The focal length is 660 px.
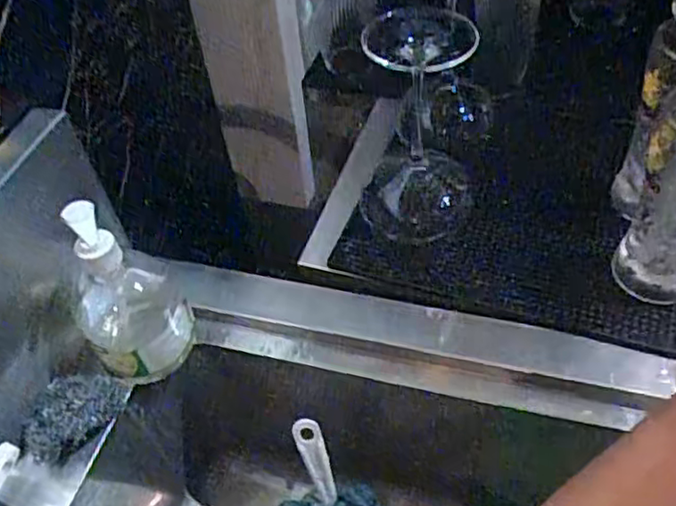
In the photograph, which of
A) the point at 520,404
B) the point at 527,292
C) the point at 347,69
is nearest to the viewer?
the point at 520,404

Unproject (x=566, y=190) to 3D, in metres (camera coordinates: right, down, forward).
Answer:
(0.221, -0.061, 0.641)

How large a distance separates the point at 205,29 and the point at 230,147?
16.8cm

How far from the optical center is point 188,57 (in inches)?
31.54

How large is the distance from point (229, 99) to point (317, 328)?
0.376 meters

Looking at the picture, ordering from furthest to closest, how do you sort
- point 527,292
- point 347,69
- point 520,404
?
1. point 347,69
2. point 527,292
3. point 520,404

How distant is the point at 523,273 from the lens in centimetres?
61.1

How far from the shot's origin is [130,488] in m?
0.764

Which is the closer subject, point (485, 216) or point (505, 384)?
point (505, 384)

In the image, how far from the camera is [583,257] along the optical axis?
629 mm

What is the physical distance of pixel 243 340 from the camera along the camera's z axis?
1.975 feet

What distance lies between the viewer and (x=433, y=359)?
0.566 metres

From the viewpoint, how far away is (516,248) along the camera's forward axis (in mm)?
621

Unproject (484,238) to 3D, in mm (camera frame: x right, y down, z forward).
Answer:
(136, -14, 616)

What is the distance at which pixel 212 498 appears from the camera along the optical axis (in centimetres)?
75.6

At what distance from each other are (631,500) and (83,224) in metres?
0.394

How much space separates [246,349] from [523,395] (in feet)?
0.798

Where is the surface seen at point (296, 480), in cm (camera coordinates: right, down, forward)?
(-4.7, 26.0, 75.7)

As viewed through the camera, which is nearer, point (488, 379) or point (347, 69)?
point (488, 379)

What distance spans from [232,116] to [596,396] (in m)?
0.556

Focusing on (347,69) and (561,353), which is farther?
(347,69)

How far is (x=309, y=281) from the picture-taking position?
63.0 centimetres

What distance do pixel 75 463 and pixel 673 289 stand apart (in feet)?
1.697
